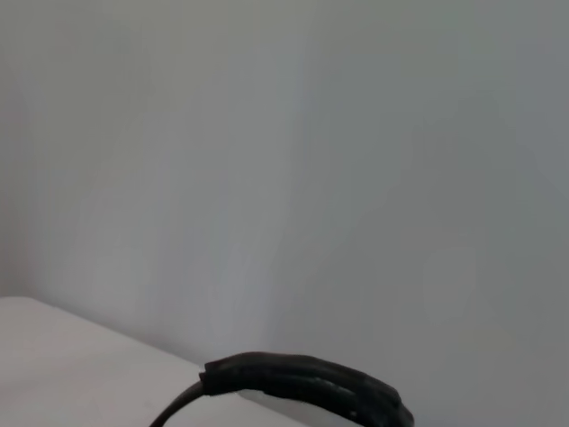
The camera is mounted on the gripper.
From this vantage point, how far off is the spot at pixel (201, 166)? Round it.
60 cm

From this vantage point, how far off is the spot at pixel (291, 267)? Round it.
54 cm

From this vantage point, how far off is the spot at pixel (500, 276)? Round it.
43 cm

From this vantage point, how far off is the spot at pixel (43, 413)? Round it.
46 cm

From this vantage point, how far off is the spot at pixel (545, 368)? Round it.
42 cm

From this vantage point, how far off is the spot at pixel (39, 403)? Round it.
48 cm

